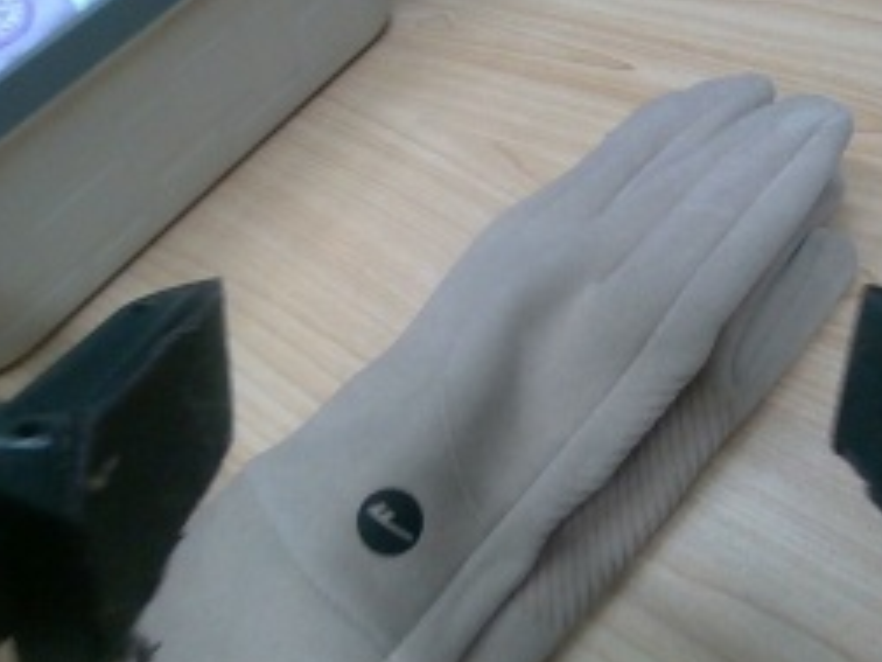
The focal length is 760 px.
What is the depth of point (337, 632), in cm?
16.2
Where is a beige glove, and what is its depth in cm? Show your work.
Location: (540, 411)
Opposite edges: (402, 337), (624, 565)
Span in the image = sqrt((624 - 402)^2 + (565 - 337)^2) = 318 px
Actual span ≈ 7.9 cm
Depth = focal length * actual span / span in the image = 760 * 7.9 / 318 = 18.9 cm
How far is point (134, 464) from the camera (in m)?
0.071
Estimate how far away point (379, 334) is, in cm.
24.8
